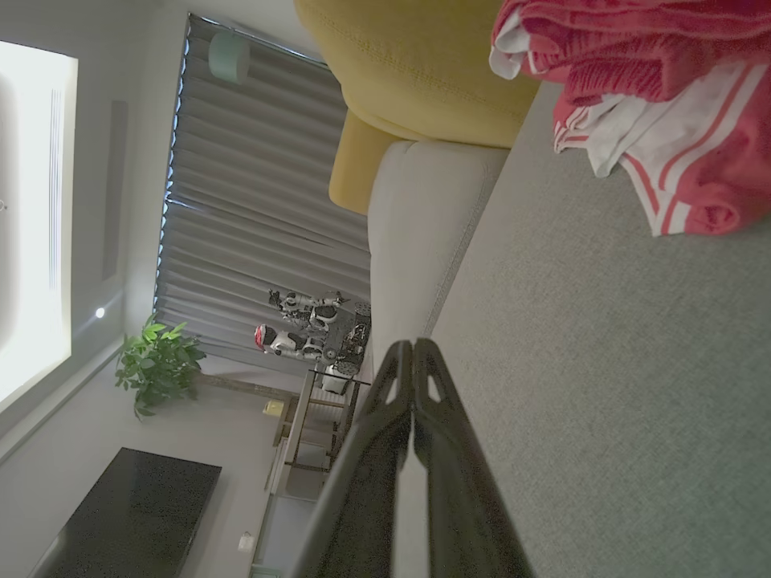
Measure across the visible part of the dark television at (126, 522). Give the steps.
True span ≈ 75.1 cm
Endpoints: (80, 504), (189, 548)
Span in the image = √((189 - 80)² + (548 - 504)²) = 118 px
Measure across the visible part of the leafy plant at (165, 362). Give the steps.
True span ≈ 76.1 cm
Endpoints: (124, 390), (198, 340)
Span in the image = √((198 - 124)² + (390 - 340)²) = 89 px
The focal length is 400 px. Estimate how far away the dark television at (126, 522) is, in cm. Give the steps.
Depth = focal length · true span / span in the image = 400 · 75.1 / 118 = 254.6 cm
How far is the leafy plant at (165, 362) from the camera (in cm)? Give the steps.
Depth = focal length · true span / span in the image = 400 · 76.1 / 89 = 342.0 cm
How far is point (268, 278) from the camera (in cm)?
400.6
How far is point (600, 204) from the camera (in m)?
0.221
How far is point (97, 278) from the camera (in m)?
3.469
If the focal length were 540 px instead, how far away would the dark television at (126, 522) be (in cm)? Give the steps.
Depth = focal length · true span / span in the image = 540 · 75.1 / 118 = 343.7 cm
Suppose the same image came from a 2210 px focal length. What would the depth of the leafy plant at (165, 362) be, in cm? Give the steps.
Depth = focal length · true span / span in the image = 2210 · 76.1 / 89 = 1889.7 cm
